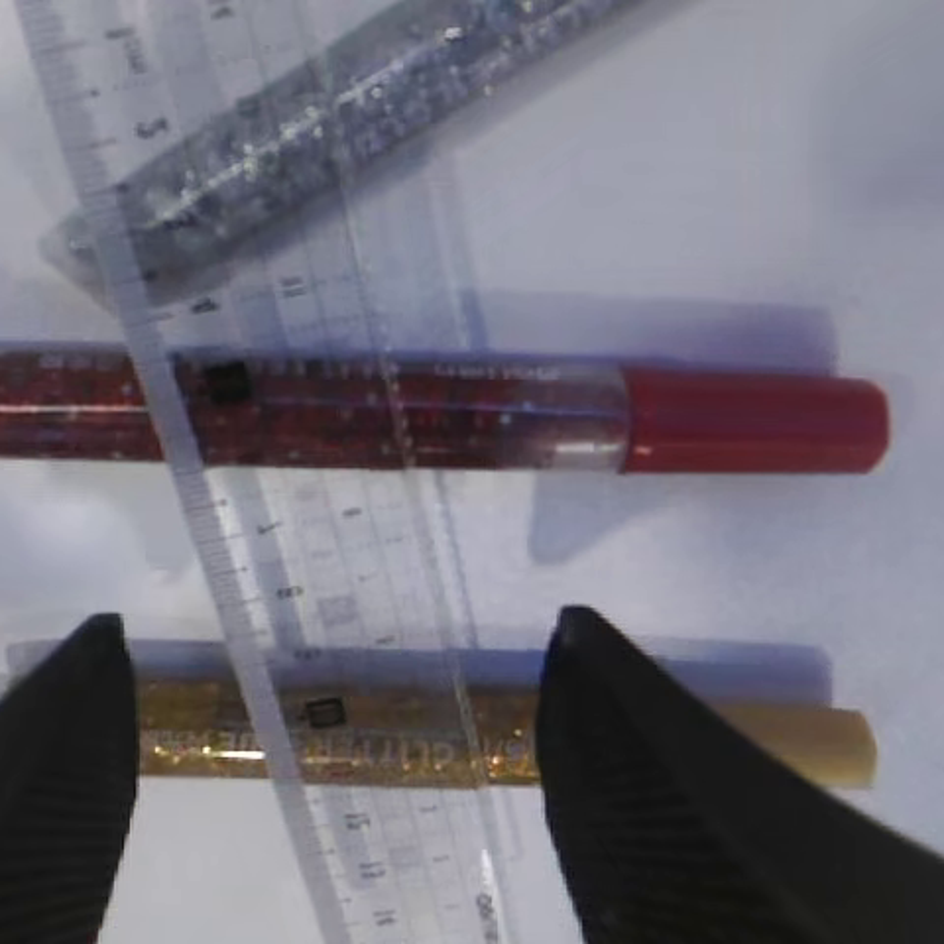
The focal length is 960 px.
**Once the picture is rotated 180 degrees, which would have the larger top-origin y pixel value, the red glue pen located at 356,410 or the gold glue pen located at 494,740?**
The red glue pen

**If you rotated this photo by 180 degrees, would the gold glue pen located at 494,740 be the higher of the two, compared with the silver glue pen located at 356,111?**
Yes

